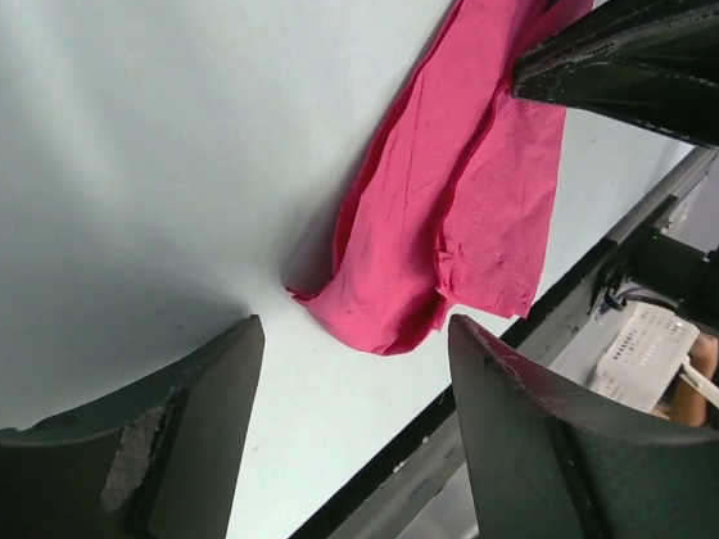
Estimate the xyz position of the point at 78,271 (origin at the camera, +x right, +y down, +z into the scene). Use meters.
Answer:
(-0.059, 0.000, 0.104)

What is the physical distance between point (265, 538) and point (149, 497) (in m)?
0.19

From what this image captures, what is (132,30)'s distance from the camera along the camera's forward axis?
8.9cm

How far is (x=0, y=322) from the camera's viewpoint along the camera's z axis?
0.10m

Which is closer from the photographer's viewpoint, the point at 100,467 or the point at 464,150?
the point at 100,467

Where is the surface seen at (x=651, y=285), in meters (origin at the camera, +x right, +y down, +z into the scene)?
(0.317, 0.017, 0.544)

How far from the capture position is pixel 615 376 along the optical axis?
898 millimetres

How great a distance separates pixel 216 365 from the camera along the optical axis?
108 mm

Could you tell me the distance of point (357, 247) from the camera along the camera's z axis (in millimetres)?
161

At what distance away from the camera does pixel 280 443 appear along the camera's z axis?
203 millimetres

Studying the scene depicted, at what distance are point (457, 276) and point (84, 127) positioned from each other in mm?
149

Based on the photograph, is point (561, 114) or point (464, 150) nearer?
point (464, 150)

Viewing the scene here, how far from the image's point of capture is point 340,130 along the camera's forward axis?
0.458ft

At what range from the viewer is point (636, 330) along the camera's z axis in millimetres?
940

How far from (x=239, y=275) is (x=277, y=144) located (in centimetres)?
3.8

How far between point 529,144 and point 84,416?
198 mm

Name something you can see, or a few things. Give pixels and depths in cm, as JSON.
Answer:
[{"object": "napkin", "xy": [453, 211], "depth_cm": 19.8}]

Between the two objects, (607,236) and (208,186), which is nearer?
(208,186)
